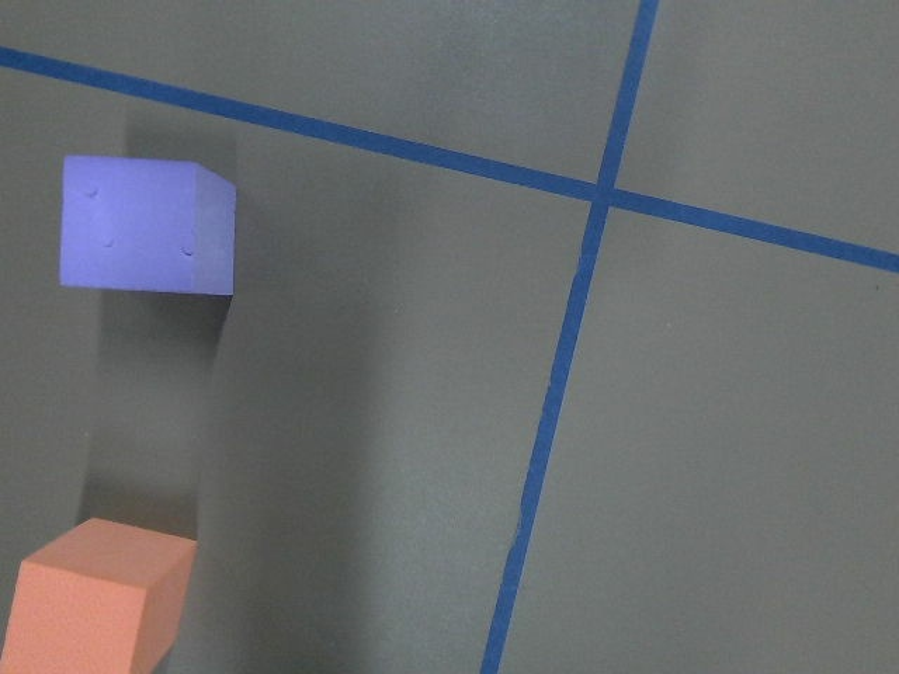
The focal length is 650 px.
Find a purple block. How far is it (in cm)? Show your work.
Pixel: (148, 223)
Endpoints: (144, 289), (151, 160)
Size in pixels = √((151 − 144)² + (289 − 160)²) = 129 px
True size ≈ 5.9 cm
Distance = focal length × true size / size in pixels = 650 × 5.9 / 129 = 29.7 cm
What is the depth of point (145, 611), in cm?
30.8
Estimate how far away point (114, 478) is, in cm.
36.4
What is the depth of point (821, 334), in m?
0.37
